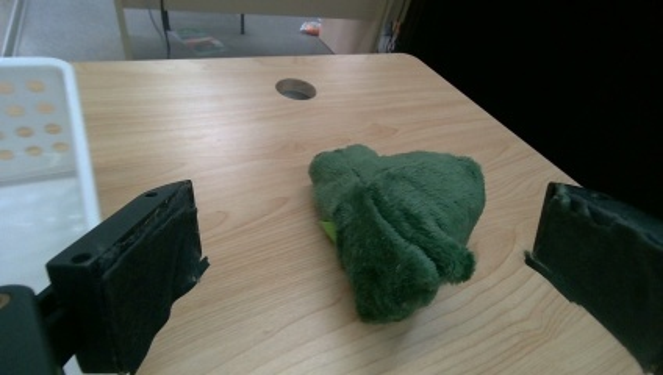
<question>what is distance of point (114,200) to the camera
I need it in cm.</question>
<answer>24.2 cm</answer>
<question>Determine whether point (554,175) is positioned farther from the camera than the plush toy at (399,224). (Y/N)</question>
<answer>Y</answer>
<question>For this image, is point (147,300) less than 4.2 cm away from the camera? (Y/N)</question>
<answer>N</answer>
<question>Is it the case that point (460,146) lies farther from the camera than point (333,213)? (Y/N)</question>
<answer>Y</answer>
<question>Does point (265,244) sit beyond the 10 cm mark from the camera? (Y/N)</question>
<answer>Y</answer>
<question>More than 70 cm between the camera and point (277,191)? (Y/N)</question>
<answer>N</answer>
